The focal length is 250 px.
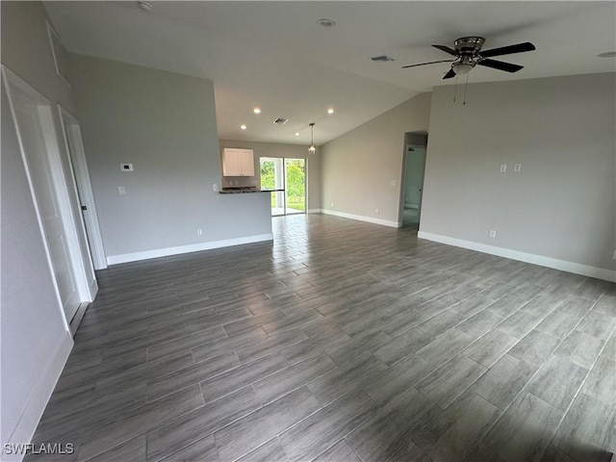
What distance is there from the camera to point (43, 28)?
2.52 m

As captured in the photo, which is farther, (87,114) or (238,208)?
(238,208)

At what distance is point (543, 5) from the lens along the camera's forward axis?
210 centimetres

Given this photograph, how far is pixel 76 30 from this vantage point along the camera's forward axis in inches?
117

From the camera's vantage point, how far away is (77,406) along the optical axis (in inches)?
63.7

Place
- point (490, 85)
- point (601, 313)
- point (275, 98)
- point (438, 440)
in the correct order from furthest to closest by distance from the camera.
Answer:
point (275, 98) > point (490, 85) > point (601, 313) > point (438, 440)

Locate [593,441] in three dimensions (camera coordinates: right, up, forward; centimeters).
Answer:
(161, -119, 142)

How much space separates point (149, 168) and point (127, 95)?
111 cm

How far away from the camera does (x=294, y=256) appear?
452 cm

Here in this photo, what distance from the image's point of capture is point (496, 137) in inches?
170

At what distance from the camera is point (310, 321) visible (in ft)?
8.25

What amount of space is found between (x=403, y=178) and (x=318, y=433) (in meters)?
6.26

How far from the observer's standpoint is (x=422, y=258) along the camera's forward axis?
4.39 metres

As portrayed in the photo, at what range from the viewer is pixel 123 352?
2.11 m

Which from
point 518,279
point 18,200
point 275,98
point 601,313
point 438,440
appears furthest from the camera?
point 275,98

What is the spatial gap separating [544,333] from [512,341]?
0.40 metres

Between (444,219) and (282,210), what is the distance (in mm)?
5713

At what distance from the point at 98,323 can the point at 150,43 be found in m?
3.52

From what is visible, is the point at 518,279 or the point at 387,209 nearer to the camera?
the point at 518,279

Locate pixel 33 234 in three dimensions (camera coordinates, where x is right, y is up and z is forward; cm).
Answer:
(-199, -2, 182)

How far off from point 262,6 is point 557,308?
4.47m

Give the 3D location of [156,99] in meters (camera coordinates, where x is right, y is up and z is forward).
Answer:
(-2.46, 2.13, 4.08)

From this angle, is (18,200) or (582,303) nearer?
(18,200)
